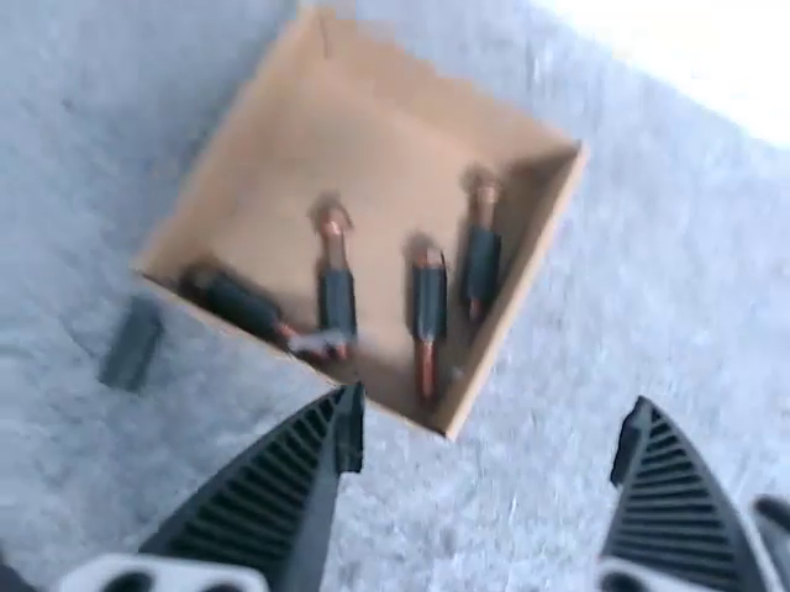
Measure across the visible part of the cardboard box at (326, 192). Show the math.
Physical size ≈ 15.3 cm
Edges: (216, 134), (524, 296)
Apparent size = √((524 - 216)² + (296 - 134)²) = 348 px
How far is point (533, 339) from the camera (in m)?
0.296
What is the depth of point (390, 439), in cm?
27.8
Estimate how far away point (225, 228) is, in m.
0.286
